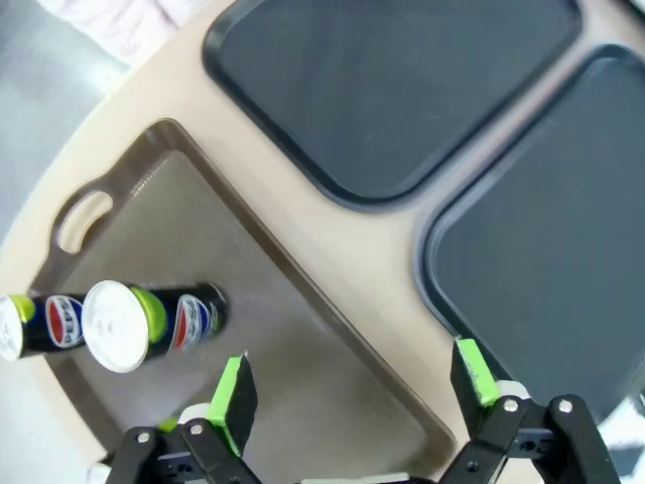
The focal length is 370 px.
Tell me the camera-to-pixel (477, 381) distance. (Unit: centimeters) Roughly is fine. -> About 10 cm
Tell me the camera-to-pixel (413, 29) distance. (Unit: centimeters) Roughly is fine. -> About 27 cm
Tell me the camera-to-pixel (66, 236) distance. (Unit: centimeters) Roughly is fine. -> About 29 cm
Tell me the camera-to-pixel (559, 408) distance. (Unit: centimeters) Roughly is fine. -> About 8 cm
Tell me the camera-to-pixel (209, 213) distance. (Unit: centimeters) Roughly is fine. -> About 28 cm
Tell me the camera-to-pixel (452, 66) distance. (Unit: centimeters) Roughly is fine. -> About 27 cm
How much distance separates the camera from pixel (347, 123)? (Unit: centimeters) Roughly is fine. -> About 27 cm
